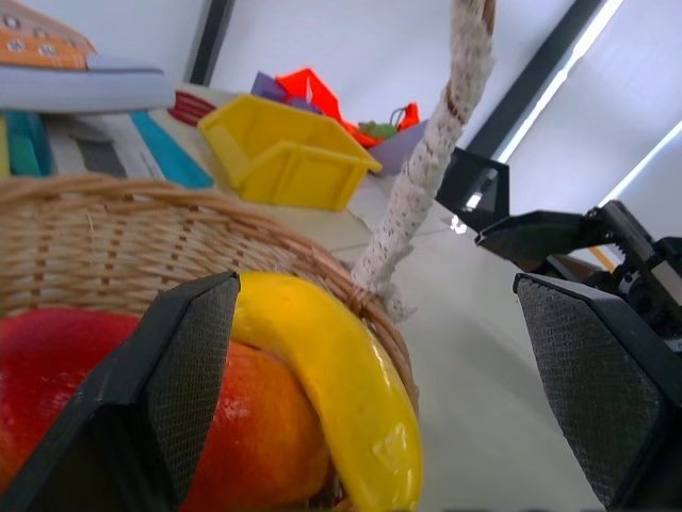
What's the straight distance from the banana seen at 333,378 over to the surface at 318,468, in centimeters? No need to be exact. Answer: 3 cm.
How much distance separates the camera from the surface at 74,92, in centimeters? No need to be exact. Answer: 28 cm.
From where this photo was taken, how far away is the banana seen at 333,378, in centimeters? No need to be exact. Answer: 14 cm.
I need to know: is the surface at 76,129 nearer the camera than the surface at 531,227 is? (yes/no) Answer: No.
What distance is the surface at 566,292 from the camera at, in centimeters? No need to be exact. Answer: 8 cm.
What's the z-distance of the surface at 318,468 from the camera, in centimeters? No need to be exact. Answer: 14 cm.
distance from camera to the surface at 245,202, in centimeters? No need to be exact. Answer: 45 cm.
